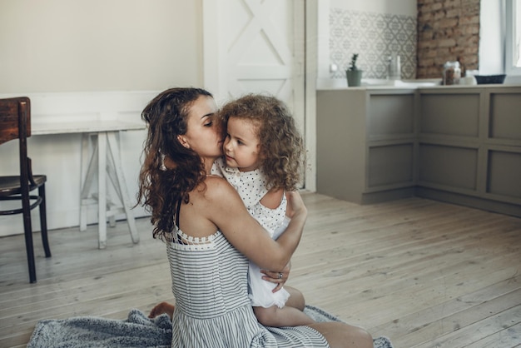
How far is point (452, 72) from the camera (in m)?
4.713
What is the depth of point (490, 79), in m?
4.402
